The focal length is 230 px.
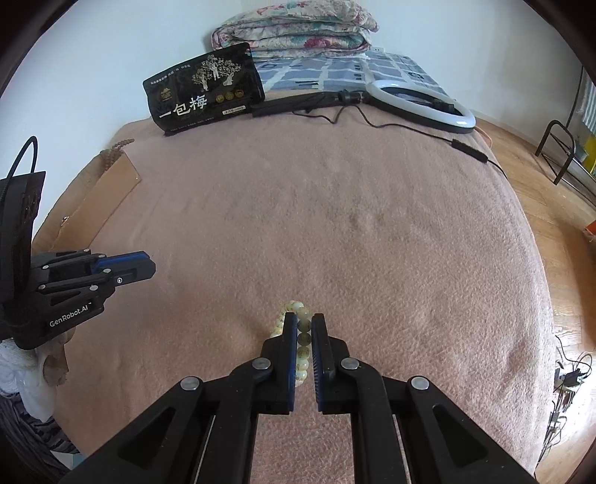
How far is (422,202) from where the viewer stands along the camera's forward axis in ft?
0.72

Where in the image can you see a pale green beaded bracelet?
[303,337]

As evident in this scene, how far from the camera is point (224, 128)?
35.6 centimetres

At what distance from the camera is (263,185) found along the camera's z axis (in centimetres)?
25.4

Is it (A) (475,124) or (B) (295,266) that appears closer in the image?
(B) (295,266)

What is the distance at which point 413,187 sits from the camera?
234mm

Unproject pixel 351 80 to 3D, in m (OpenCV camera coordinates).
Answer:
(0.149, -0.511, 0.497)

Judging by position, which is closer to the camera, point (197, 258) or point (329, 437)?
point (329, 437)

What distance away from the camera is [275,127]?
1.083ft

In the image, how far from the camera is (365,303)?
0.17 meters

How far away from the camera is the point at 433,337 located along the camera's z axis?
6.03 inches

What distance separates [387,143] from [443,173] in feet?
0.30

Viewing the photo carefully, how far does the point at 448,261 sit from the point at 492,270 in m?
0.06

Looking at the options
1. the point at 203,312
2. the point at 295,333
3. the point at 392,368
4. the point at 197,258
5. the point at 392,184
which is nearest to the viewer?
the point at 295,333

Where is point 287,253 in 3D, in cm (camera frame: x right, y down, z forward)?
(-1.1, -0.5, 20.4)

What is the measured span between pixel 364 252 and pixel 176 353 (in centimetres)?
18.8

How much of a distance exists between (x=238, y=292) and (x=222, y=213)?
9.8 centimetres

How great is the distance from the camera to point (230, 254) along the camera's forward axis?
8.26 inches
